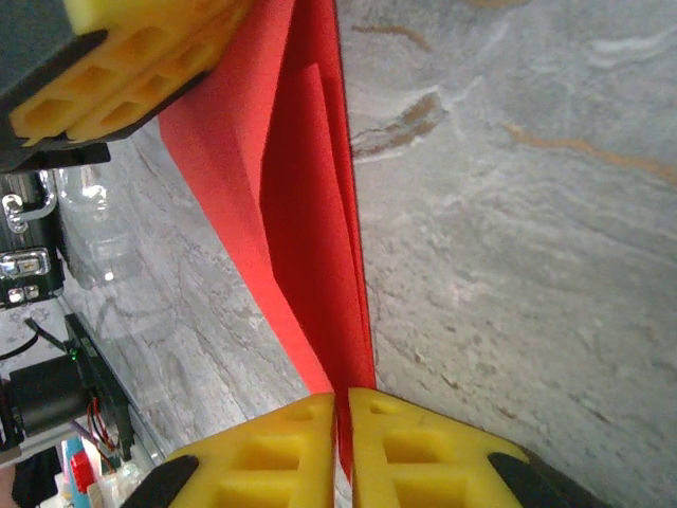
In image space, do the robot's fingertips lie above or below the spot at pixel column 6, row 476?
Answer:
above
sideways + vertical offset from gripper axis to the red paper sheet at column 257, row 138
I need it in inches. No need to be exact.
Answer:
left: 1; up: 2
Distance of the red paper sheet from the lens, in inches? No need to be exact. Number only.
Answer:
4
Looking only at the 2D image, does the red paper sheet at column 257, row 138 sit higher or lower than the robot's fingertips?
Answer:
higher
